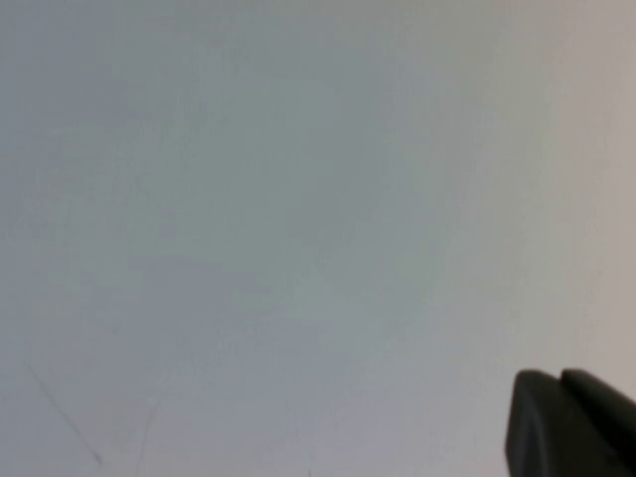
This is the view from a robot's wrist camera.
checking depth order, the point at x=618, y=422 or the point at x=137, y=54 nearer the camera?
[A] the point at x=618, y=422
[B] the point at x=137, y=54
A
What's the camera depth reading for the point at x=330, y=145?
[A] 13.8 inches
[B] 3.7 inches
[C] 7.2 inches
A
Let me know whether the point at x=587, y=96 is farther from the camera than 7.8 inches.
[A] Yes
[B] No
A
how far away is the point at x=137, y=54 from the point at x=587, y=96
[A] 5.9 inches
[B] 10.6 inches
B
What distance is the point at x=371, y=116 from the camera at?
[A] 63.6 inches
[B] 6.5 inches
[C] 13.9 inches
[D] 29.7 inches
C
